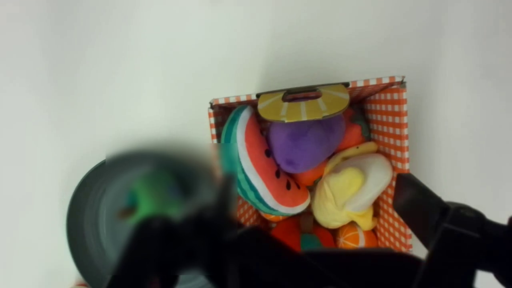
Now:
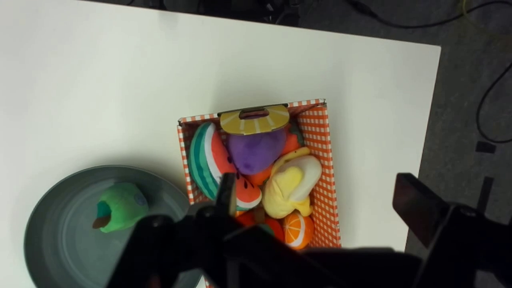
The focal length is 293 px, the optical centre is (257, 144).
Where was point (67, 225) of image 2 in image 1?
[106, 211]
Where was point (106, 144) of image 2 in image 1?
[144, 129]
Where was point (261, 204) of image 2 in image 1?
[309, 209]
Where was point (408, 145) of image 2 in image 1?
out of view
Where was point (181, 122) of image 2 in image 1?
[212, 104]
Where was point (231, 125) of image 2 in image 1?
[270, 110]
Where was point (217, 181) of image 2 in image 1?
[251, 180]
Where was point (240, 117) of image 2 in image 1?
[283, 99]
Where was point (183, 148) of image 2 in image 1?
[214, 136]
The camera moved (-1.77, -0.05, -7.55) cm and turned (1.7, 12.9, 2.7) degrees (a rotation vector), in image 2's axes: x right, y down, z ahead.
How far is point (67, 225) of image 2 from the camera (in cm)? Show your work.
Match in image 1: (106, 211)
Lens distortion: small
Without the rotation = (106, 211) rotated by (-1.7, -12.9, -2.7) degrees = (12, 242)
Parallax in x = 12 - 67 = -55 px
Pixels from centre = 12 - 257 = -245 px
Depth = (focal length × move right - pixels from centre × move ahead) / parallax = (293 × (-1.77) - (-245) × (-7.55)) / (-55) = (-518.61 - 1849.75) / (-55) = -2368.36 / (-55) = 43.1 cm
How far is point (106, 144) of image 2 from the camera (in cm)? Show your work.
Match in image 1: (144, 129)
Lens distortion: small
Without the rotation = (144, 129) rotated by (-1.7, -12.9, -2.7) degrees = (59, 144)
Parallax in x = 59 - 106 = -47 px
Pixels from centre = 59 - 257 = -198 px
Depth = (focal length × move right - pixels from centre × move ahead) / parallax = (293 × (-1.77) - (-198) × (-7.55)) / (-47) = (-518.61 - 1494.9) / (-47) = -2013.51 / (-47) = 42.8 cm
